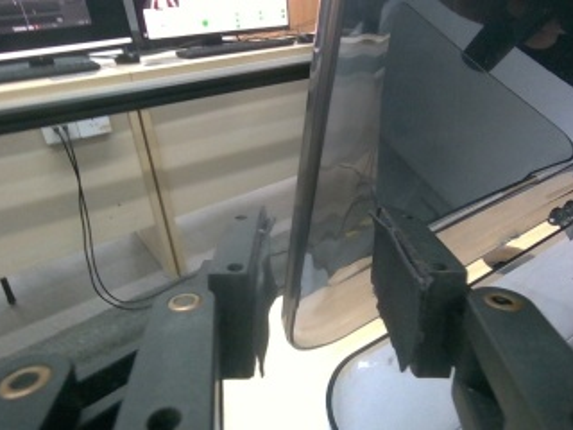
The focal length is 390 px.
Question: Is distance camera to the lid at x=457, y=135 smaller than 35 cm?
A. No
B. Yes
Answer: B.

